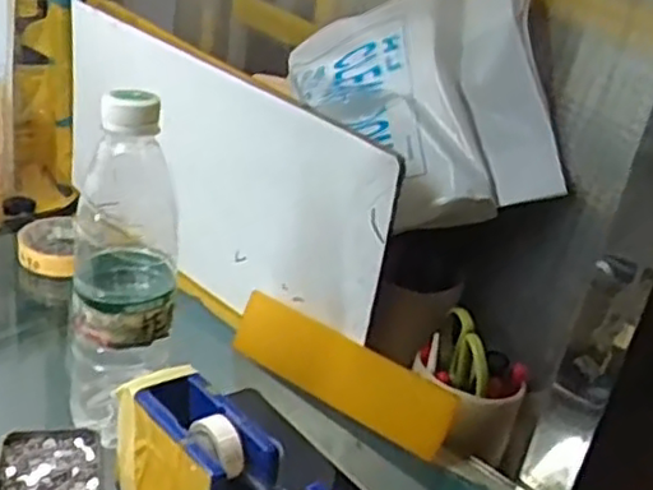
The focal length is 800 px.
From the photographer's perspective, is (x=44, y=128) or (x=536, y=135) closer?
(x=536, y=135)

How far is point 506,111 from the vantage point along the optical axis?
1.926 feet

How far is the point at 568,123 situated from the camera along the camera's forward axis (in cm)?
58.6

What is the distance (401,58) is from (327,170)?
10.6 centimetres

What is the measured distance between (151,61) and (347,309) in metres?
0.29

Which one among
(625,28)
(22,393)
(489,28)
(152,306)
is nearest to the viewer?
(152,306)

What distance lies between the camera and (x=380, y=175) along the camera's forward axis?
546mm

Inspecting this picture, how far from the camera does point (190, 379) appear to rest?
1.533 feet

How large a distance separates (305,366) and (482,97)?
244 mm

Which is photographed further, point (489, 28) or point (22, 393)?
point (22, 393)

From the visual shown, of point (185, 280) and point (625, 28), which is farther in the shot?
point (185, 280)

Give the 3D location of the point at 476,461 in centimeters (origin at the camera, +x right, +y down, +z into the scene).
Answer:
(10.7, 15.5, 58.0)

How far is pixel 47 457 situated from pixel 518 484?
0.31 m

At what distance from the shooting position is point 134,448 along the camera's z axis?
0.45 metres

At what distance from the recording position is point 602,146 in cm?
54.9

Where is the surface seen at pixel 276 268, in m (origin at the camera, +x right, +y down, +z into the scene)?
(-0.042, 0.020, 0.664)

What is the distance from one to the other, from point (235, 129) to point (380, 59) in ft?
0.43

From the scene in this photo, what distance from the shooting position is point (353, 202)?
57.8 centimetres

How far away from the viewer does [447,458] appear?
584mm

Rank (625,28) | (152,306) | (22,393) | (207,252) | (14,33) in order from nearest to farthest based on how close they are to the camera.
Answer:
(152,306)
(625,28)
(207,252)
(14,33)
(22,393)

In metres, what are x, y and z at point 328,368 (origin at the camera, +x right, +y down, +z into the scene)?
(0.001, 0.094, 0.618)

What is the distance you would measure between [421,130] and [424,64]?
0.187 feet

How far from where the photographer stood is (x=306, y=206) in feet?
2.04
